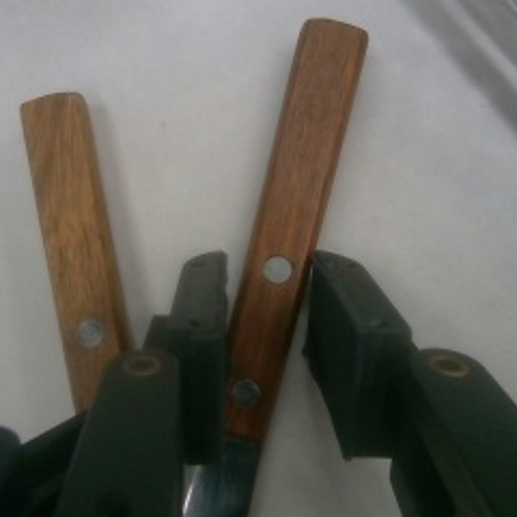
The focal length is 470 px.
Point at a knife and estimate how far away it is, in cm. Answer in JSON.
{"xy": [287, 216], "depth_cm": 9.2}
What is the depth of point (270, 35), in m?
0.13
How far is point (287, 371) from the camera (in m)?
0.11
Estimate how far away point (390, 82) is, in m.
0.12
